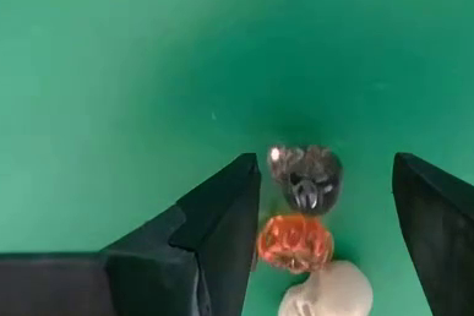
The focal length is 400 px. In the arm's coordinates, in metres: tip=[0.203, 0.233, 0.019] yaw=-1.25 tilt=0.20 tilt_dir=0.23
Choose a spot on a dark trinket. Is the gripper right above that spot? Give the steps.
Dark trinket: at (309, 178)
Where the gripper would land: (323, 165)
Gap right in the image ≈ -0.004 m
Gap up in the image ≈ -0.004 m
Image right, in the arm's axes = (cos(yaw), sin(yaw)) = (cos(-1.25), sin(-1.25)) = (0.315, -0.949)
Image up, in the arm's axes = (-sin(yaw), cos(yaw)) = (0.949, 0.315)
Move = gap right * image right + gap up * image up = -0.004 * (0.315, -0.949) + (-0.004) * (0.949, 0.315) = (-0.005, 0.003) m
New position = tip + move = (0.203, 0.233) + (-0.005, 0.003) = (0.198, 0.236) m
Length of the move = sqrt((-0.005)^2 + 0.003^2) = 0.006 m
Lined up (within 0.02 m)? 0.006 < 0.02, so yes
